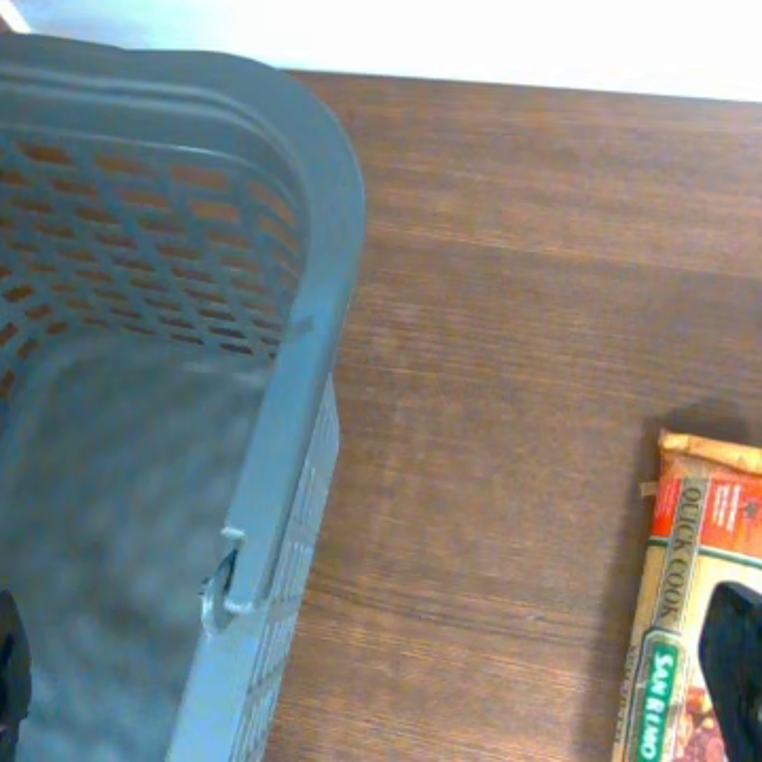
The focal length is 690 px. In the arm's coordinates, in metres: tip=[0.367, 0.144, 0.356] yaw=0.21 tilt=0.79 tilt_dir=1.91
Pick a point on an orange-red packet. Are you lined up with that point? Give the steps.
Orange-red packet: pixel (735, 490)
Where the gripper would land if lowered straight down: (436, 620)
Offset right in the picture ~ 0.178 m
Offset up in the picture ~ 0.073 m
Picture right, in the arm's axes = (cos(yaw), sin(yaw)) = (cos(0.21), sin(0.21)) = (0.978, 0.208)
Picture up, in the arm's axes = (-sin(yaw), cos(yaw)) = (-0.208, 0.978)
Move = offset right * picture right + offset up * picture up = 0.178 * (0.978, 0.208) + 0.073 * (-0.208, 0.978) = (0.159, 0.108) m
Goal = tip + move = (0.367, 0.144) + (0.159, 0.108) = (0.526, 0.252) m
Distance to move = sqrt(0.159**2 + 0.108**2) = 0.192 m
Lined up (within 0.02 m)? 0.192 >= 0.02, so no
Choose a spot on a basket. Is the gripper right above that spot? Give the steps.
Basket: pixel (24, 225)
Where the gripper would land if lowered straight down: (436, 620)
Offset right in the picture ~ -0.207 m
Offset up in the picture ~ 0.195 m
Picture right, in the arm's axes = (cos(yaw), sin(yaw)) = (cos(0.21), sin(0.21)) = (0.978, 0.208)
Picture up, in the arm's axes = (-sin(yaw), cos(yaw)) = (-0.208, 0.978)
Move = offset right * picture right + offset up * picture up = -0.207 * (0.978, 0.208) + 0.195 * (-0.208, 0.978) = (-0.243, 0.148) m
Goal = tip + move = (0.367, 0.144) + (-0.243, 0.148) = (0.124, 0.292) m
Distance to move = sqrt((-0.243)**2 + 0.148**2) = 0.285 m
Lined up (within 0.02 m)? 0.285 >= 0.02, so no
